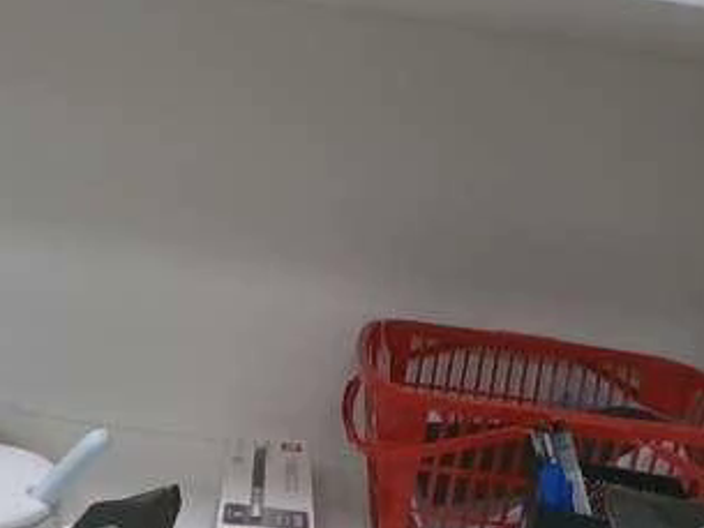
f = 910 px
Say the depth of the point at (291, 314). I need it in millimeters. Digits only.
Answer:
665
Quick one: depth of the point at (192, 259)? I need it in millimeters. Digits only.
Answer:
658
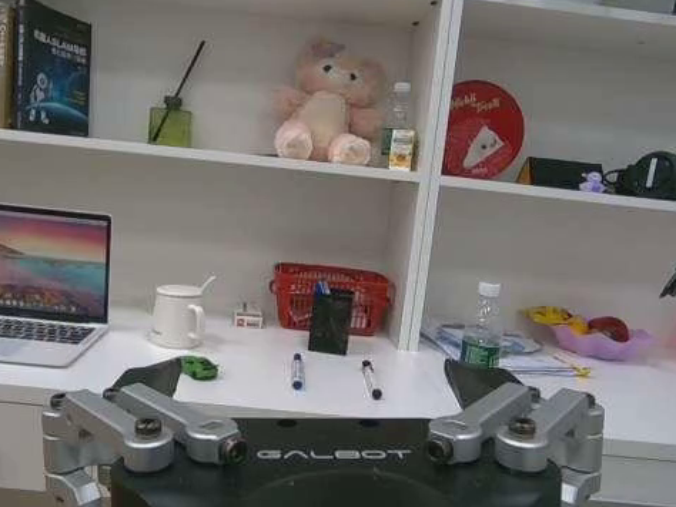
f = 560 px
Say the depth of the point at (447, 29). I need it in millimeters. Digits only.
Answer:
1030
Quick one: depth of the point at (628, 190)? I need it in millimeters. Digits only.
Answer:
1210
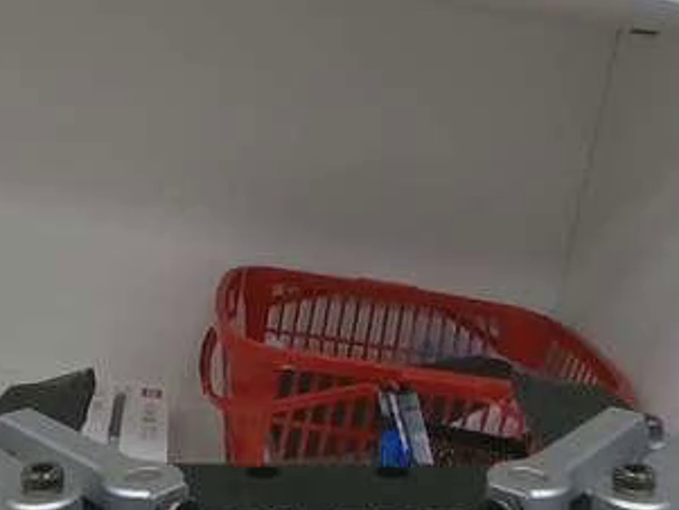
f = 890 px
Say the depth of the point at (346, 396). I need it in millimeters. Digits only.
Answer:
487
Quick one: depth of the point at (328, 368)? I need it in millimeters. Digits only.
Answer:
484
